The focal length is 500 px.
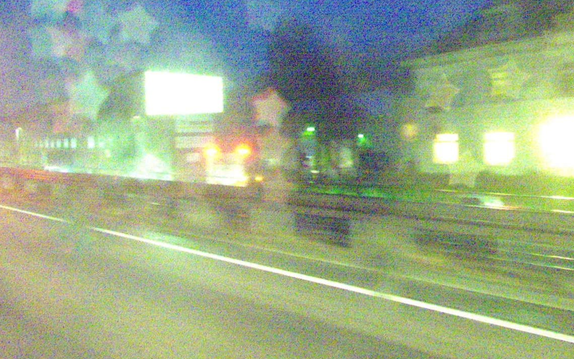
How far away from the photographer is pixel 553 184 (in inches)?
1076

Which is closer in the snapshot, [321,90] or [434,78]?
[434,78]

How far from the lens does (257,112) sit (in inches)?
1967

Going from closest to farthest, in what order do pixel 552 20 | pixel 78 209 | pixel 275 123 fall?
pixel 78 209
pixel 552 20
pixel 275 123

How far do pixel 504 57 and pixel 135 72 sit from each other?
45965 mm

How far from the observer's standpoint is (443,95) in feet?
107

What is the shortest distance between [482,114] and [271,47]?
23.9 m

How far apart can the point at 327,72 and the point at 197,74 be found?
957 inches

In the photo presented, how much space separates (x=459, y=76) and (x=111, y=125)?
50251 mm

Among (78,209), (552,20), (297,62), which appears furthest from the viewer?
(297,62)

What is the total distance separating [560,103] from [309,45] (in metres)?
24.0

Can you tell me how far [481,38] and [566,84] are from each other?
7069mm

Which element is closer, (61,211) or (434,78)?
(61,211)

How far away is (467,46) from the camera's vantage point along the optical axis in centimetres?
3328

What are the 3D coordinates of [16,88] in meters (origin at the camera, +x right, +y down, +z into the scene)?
(-20.39, -6.70, 37.93)

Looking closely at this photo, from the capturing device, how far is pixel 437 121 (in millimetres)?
33136

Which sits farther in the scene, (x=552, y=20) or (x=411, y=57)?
(x=411, y=57)

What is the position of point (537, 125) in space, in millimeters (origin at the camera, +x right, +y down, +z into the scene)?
(15483, -3259, 30414)

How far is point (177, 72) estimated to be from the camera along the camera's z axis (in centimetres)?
6222

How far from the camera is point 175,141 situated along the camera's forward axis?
54274mm

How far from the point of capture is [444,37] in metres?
36.5

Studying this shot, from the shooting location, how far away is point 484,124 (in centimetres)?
3311

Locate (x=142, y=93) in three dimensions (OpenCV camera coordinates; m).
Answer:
(-17.28, -10.01, 59.76)
